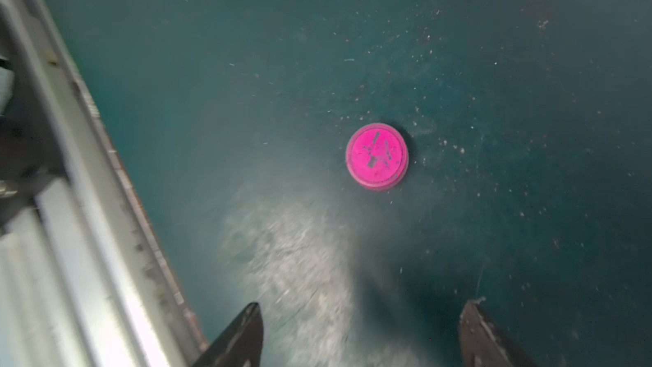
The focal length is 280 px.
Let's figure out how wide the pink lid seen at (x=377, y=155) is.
Approx. 0.033 m
